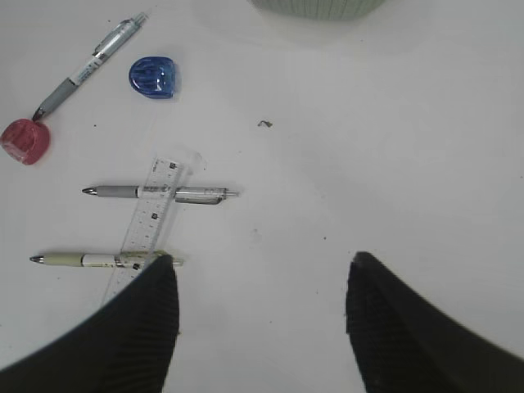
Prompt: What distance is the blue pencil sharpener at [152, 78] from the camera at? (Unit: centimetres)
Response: 37.5 cm

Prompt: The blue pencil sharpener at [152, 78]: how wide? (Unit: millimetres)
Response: 42 mm

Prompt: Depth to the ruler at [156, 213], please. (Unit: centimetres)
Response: 37.7 cm

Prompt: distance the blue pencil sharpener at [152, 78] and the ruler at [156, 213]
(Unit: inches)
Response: 5.0 in

